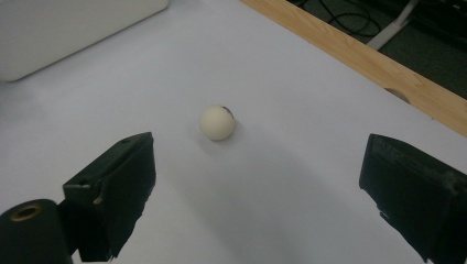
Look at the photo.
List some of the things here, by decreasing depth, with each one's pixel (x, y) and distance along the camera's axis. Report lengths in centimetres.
- black cable: [366, 14], 148.0 cm
- white flat panel: [34, 34], 28.2 cm
- white ball: [217, 122], 25.4 cm

